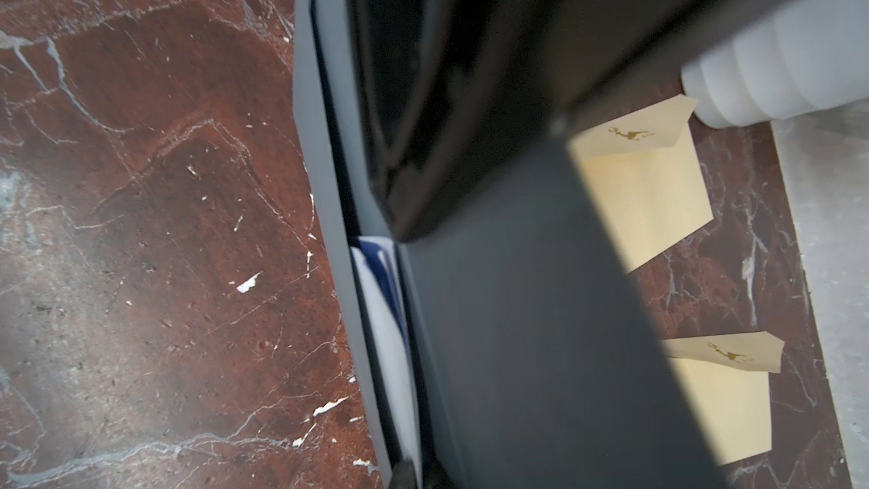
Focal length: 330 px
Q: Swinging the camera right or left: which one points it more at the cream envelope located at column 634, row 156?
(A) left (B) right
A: B
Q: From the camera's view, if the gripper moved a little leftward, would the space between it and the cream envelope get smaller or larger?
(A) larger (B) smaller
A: A
